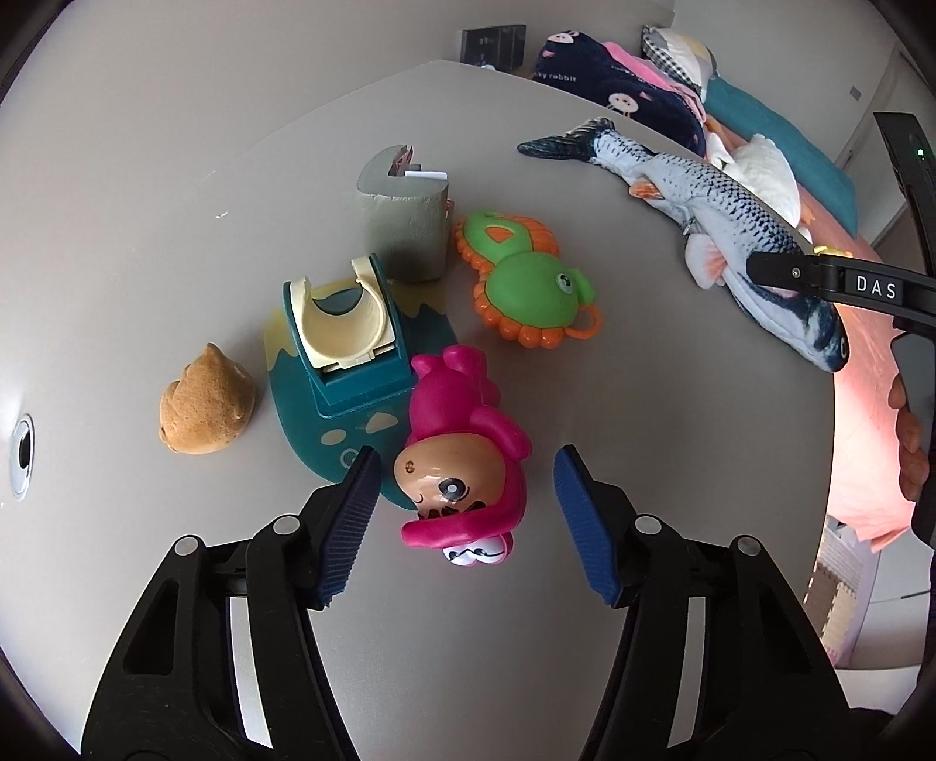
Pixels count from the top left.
depth of the pink doll toy @ <460, 469>
Roughly is fine.
Answer: I'd estimate 0.09 m.
To grasp the pink doll toy @ <460, 469>, what opening width is needed? Roughly is fine.
Answer: About 0.03 m, judging by the image.
Not the pixel distance, the real one: how far is the pink doll toy @ <460, 469> from the green-and-orange toy @ <527, 294>? Roughly is fine.
Answer: Close to 0.07 m.
